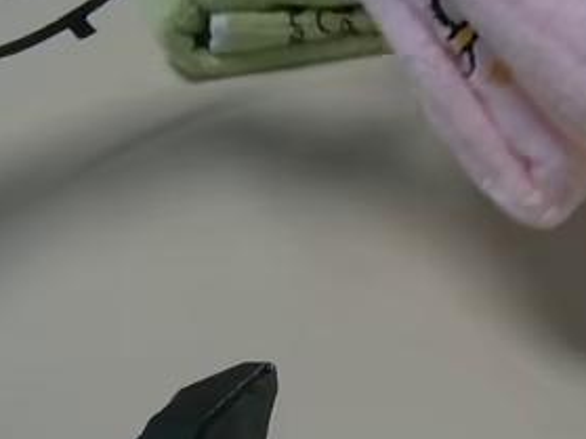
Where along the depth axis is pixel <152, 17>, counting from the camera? Somewhere near 54.4 cm.
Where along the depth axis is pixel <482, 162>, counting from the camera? Somewhere near 24.7 cm.
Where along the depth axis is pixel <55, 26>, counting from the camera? Somewhere near 58.2 cm.
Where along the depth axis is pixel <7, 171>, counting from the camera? Somewhere near 43.4 cm.
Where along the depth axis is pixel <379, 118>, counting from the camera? Somewhere near 44.5 cm.
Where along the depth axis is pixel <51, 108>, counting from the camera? Somewhere near 49.6 cm.
